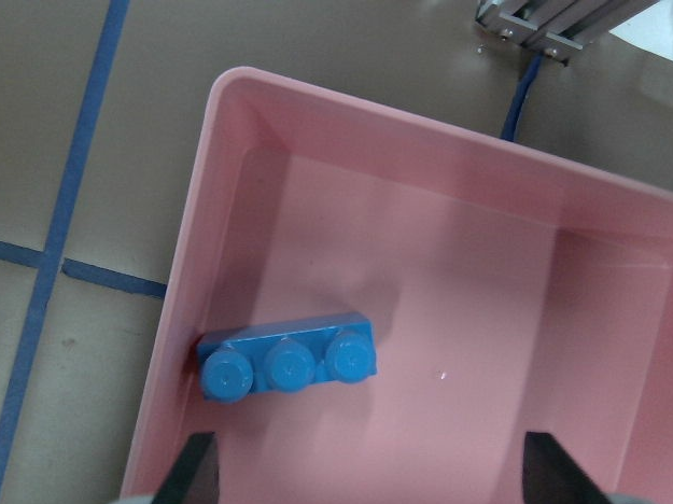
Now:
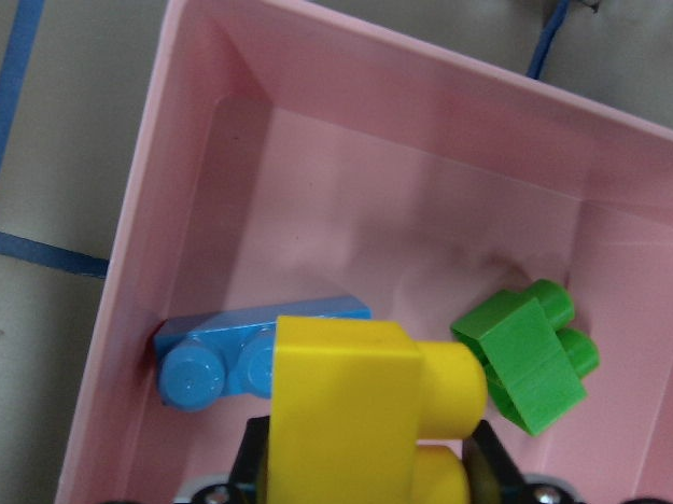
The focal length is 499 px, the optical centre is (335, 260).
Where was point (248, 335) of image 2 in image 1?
[271, 343]
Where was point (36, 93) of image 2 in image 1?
[102, 148]
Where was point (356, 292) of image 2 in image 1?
[363, 307]
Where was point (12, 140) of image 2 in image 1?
[83, 186]
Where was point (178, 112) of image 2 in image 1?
[217, 170]
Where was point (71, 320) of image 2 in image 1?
[128, 331]
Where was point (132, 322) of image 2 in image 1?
[182, 331]
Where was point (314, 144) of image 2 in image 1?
[326, 184]
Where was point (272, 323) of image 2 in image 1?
[291, 333]
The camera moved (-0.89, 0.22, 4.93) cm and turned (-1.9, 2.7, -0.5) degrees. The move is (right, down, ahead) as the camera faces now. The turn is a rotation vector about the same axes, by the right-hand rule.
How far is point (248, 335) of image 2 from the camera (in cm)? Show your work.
Match in image 1: (271, 343)
Lens distortion: small
With the camera's turn undone = (271, 343) rotated by (1.9, -2.7, 0.5) degrees = (247, 326)
Shift in y = 326 - 335 = -9 px, too small to triangulate
Depth: about 21.3 cm
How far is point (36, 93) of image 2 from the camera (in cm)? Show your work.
Match in image 1: (102, 148)
Lens distortion: small
With the camera's turn undone = (102, 148) rotated by (1.9, -2.7, 0.5) degrees = (72, 125)
Shift in x = 72 - 36 = 36 px
Pixels from centre = 72 - 335 = -263 px
Depth = (focal length * move right - pixels from centre * move ahead) / shift = (499 * (-0.89) - (-263) * 4.93) / 36 = (-444.11 - (-1296.59)) / 36 = 852.48 / 36 = 23.7 cm
